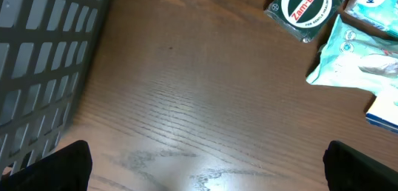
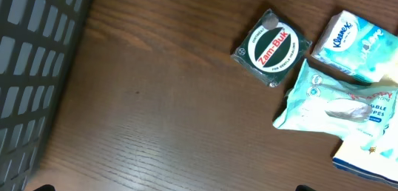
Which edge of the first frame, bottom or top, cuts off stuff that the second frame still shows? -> top
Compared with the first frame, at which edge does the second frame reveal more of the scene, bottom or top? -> top
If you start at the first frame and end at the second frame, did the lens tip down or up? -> up
